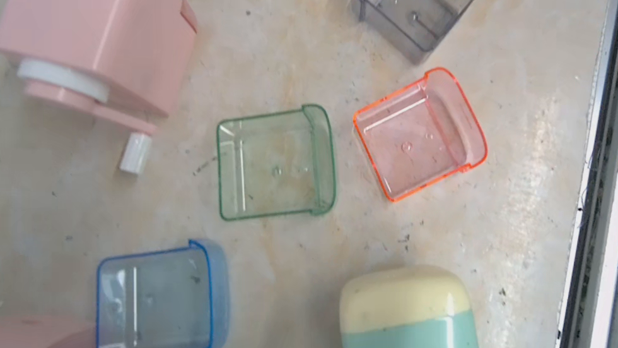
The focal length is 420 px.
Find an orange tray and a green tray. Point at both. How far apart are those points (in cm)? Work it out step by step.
Orange tray: at (417, 132), depth ≈ 25.2 cm
Green tray: at (274, 162), depth ≈ 24.4 cm
Gap in the image plane ≈ 8.5 cm
Depth gap = 25.2 - 24.4 = 0.8 cm
Straight-line distance = √(gap in the image plane² + depth gap²) = √(8.5² + 0.8²) = 8.5 cm
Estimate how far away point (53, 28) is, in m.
0.178
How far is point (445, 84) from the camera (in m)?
0.246
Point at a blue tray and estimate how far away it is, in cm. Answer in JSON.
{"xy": [155, 304], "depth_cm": 22.4}
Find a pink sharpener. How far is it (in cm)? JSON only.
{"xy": [95, 15], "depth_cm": 18.1}
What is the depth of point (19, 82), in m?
0.248
